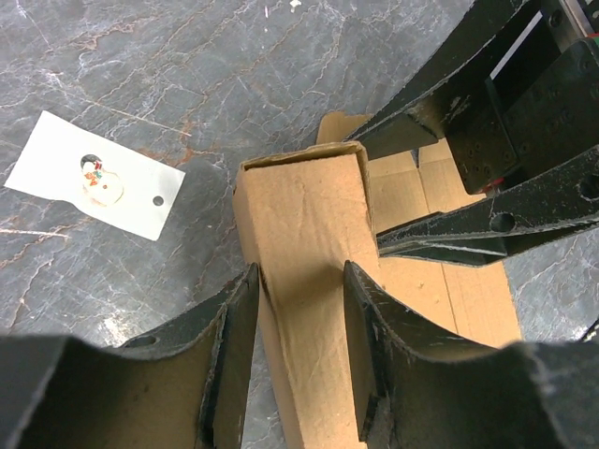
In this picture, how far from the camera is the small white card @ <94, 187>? It's about 19.8 cm away.
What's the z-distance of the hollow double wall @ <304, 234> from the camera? The depth is 14.8 cm.
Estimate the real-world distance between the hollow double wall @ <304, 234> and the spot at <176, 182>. Close to 10.9 cm.
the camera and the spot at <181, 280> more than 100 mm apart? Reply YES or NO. YES
